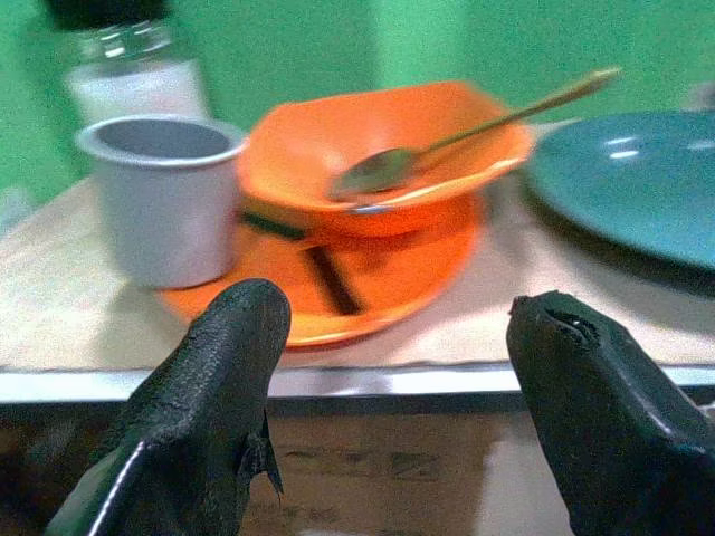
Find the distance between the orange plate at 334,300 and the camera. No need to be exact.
~10in
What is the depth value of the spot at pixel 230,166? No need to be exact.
~9in
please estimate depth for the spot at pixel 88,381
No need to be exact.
~9in
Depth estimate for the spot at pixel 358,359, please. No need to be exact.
~9in
